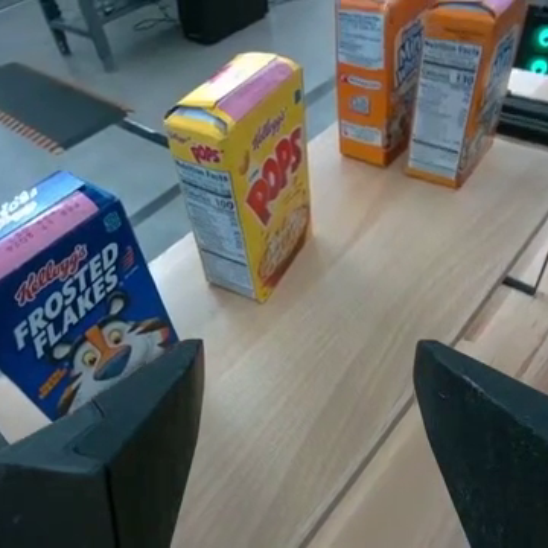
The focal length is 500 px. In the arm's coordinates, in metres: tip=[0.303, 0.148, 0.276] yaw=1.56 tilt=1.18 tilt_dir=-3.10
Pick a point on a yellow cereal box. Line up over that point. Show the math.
Yellow cereal box: at (235, 122)
Spot straight below the gripper: below the image
Offset right in the image ≈ -0.029 m
Offset up in the image ≈ 0.148 m
Image right, in the arm's axes = (cos(yaw), sin(yaw)) = (cos(1.56), sin(1.56)) = (0.011, 1.000)
Image up, in the arm's axes = (-sin(yaw), cos(yaw)) = (-1.000, 0.011)
Move = offset right * image right + offset up * image up = -0.029 * (0.011, 1.000) + 0.148 * (-1.000, 0.011) = (-0.148, -0.027) m
New position = tip + move = (0.303, 0.148) + (-0.148, -0.027) = (0.155, 0.121) m
Distance to move = sqrt((-0.148)^2 + (-0.027)^2) = 0.150 m
Lined up already (within 0.02 m)? 0.150 >= 0.02, so no
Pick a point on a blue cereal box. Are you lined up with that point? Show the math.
Blue cereal box: at (40, 282)
Spot straight below the gripper: below the image
Offset right in the image ≈ -0.101 m
Offset up in the image ≈ 0.066 m
Image right, in the arm's axes = (cos(yaw), sin(yaw)) = (cos(1.56), sin(1.56)) = (0.011, 1.000)
Image up, in the arm's axes = (-sin(yaw), cos(yaw)) = (-1.000, 0.011)
Move = offset right * image right + offset up * image up = -0.101 * (0.011, 1.000) + 0.066 * (-1.000, 0.011) = (-0.067, -0.100) m
New position = tip + move = (0.303, 0.148) + (-0.067, -0.100) = (0.236, 0.048) m
Distance to move = sqrt((-0.067)^2 + (-0.100)^2) = 0.120 m
Lined up (within 0.02 m)? 0.120 >= 0.02, so no
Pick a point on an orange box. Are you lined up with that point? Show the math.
Orange box: at (378, 25)
Spot straight below the gripper: below the image
Offset right in the image ≈ 0.056 m
Offset up in the image ≈ 0.273 m
Image right, in the arm's axes = (cos(yaw), sin(yaw)) = (cos(1.56), sin(1.56)) = (0.011, 1.000)
Image up, in the arm's axes = (-sin(yaw), cos(yaw)) = (-1.000, 0.011)
Move = offset right * image right + offset up * image up = 0.056 * (0.011, 1.000) + 0.273 * (-1.000, 0.011) = (-0.272, 0.059) m
New position = tip + move = (0.303, 0.148) + (-0.272, 0.059) = (0.031, 0.207) m
Distance to move = sqrt((-0.272)^2 + 0.059^2) = 0.278 m
Lined up (within 0.02 m)? 0.278 >= 0.02, so no
